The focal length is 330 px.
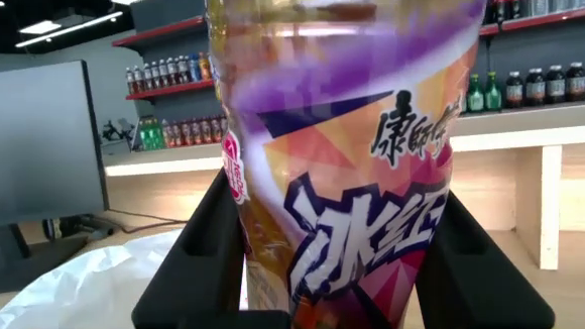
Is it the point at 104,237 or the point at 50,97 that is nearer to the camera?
the point at 50,97

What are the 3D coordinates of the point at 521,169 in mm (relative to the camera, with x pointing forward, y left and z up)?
(441, -313, -6)

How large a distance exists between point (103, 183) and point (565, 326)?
2.321ft

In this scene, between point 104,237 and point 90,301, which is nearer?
point 90,301

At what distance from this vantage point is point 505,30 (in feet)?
5.274

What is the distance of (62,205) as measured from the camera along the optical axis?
0.630 m

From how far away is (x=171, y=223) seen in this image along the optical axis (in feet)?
2.415

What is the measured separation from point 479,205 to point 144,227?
2.247ft

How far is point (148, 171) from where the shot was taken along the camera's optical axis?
59.9 centimetres

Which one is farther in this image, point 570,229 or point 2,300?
point 2,300

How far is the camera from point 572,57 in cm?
158.2

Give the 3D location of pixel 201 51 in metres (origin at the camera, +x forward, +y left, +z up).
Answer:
(2.019, 0.551, 0.682)

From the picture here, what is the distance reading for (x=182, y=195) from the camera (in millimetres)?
715

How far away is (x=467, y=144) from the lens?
0.398 metres

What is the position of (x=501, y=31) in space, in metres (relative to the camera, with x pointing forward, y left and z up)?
(1.540, -0.994, 0.629)

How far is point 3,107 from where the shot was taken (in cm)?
63.8

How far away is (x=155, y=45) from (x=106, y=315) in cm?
206.5

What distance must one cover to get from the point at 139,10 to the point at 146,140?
0.809m

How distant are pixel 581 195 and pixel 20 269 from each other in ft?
3.186

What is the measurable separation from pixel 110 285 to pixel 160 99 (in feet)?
6.673

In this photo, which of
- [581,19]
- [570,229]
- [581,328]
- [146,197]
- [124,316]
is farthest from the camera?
[581,19]

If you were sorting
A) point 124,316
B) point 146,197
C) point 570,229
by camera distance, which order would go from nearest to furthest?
point 124,316
point 570,229
point 146,197

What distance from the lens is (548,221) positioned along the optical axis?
1.239 ft
